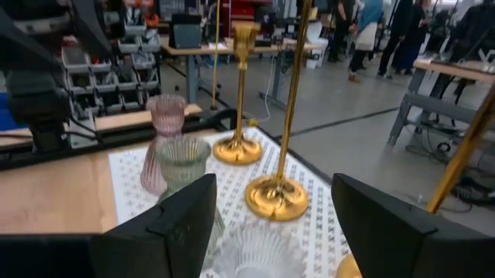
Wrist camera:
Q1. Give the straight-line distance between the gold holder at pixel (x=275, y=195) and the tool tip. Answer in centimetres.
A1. 15 cm

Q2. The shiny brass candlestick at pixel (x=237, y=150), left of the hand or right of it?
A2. left

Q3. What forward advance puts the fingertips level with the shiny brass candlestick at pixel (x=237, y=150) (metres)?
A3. 0.20 m

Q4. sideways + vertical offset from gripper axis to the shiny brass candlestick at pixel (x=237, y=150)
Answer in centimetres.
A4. left: 2 cm and down: 7 cm

